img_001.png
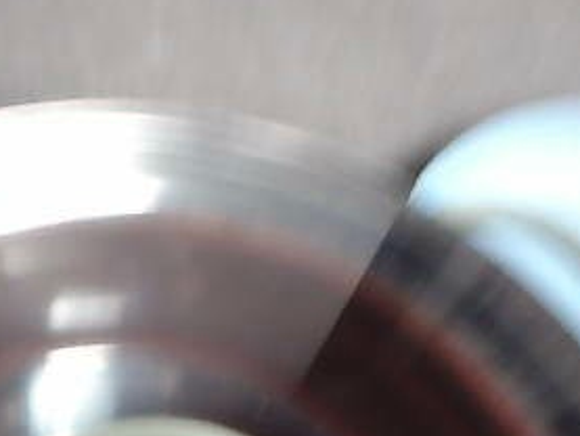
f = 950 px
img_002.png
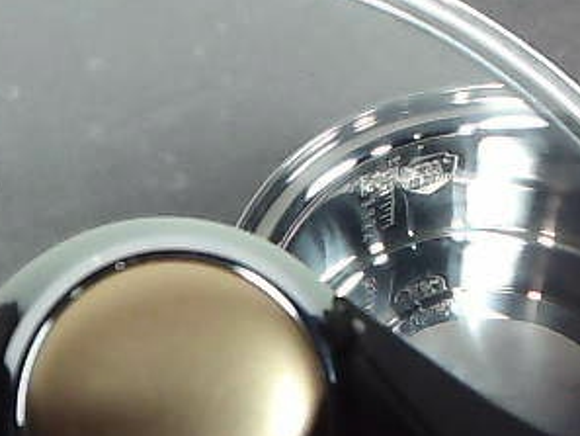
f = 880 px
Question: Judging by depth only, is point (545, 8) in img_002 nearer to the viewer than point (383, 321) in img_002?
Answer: nope

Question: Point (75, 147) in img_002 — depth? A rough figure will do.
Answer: That's 192 mm.

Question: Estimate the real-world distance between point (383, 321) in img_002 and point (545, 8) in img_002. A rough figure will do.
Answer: Estimated: 426 mm.

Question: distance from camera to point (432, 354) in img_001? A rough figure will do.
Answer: The camera is 239 mm from point (432, 354) in img_001.

